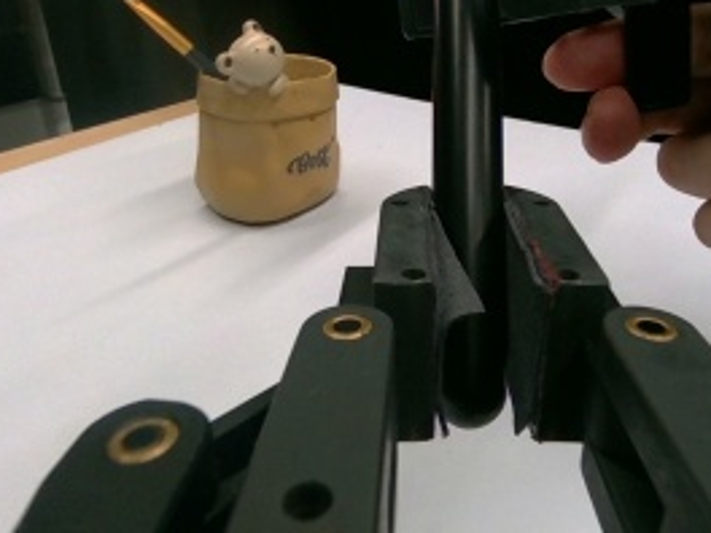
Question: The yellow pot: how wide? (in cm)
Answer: 7.3 centimetres

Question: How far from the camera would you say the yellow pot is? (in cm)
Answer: 30.4 centimetres

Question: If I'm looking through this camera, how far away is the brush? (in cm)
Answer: 8.7 centimetres

